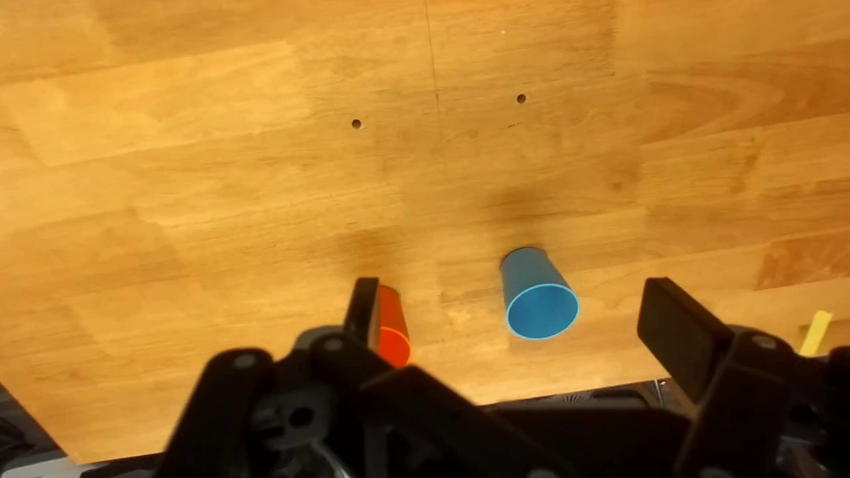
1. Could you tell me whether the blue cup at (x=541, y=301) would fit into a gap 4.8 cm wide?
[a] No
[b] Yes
a
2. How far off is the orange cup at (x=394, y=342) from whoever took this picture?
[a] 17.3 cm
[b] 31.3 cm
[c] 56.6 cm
c
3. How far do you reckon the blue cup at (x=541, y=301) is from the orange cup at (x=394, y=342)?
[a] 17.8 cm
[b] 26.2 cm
a
